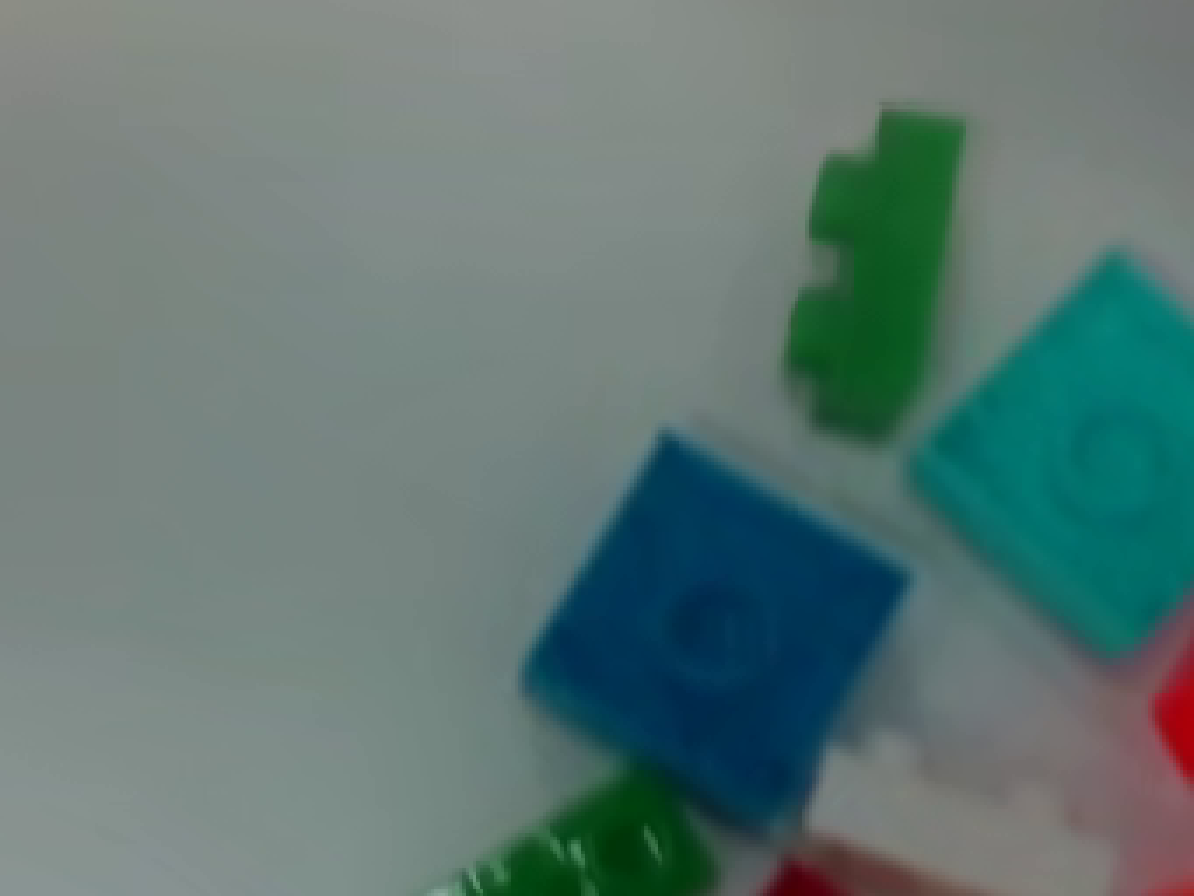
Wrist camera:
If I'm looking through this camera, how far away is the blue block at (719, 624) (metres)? About 0.230 m
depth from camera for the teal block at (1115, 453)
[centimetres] About 23.4 cm
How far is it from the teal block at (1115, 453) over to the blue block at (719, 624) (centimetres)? About 4.8 cm
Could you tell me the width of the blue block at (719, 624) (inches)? About 1.2 in
